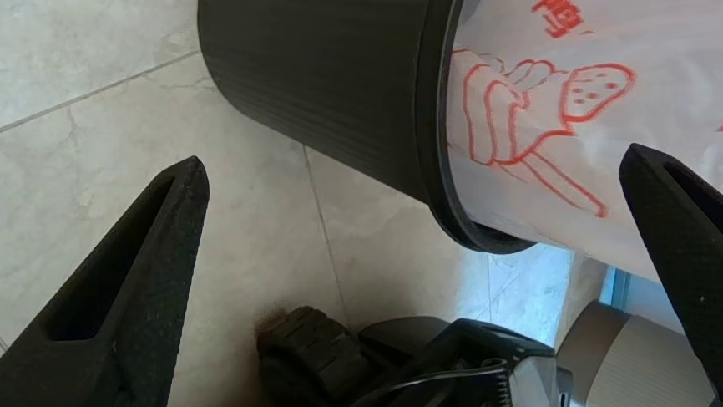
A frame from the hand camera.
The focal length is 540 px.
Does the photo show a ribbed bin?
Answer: yes
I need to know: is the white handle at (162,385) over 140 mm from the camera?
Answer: This photo doesn't show any white handle.
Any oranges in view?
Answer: no
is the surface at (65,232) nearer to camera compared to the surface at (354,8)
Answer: no
